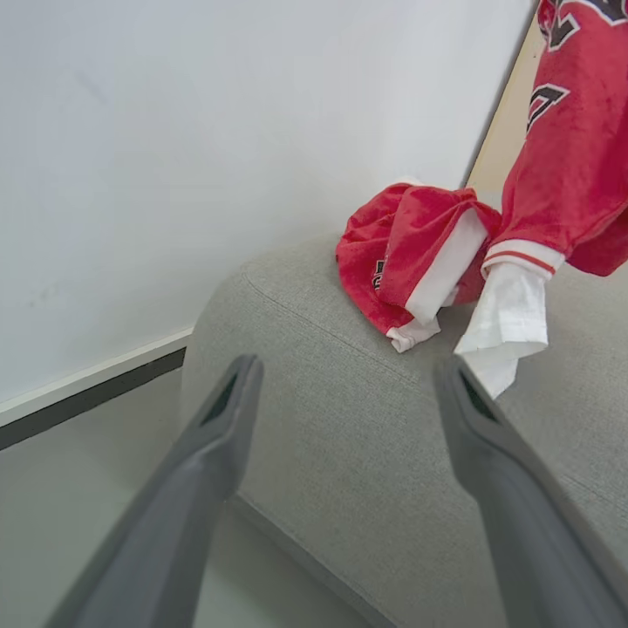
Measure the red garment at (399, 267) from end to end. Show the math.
True span ≈ 12.9 cm
Edge pixels: (356, 303), (480, 202)
Span in pixels = √((480 − 356)² + (303 − 202)²) = 160 px
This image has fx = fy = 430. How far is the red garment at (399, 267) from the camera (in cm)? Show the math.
Distance from the camera = focal length × true span ÷ span in pixels = 430 × 12.9 ÷ 160 = 34.7 cm
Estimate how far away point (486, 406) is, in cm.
8.6
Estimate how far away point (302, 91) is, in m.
0.66
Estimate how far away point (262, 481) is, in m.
0.42
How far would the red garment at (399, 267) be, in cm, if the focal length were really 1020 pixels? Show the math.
Distance from the camera = focal length × true span ÷ span in pixels = 1020 × 12.9 ÷ 160 = 82.2 cm
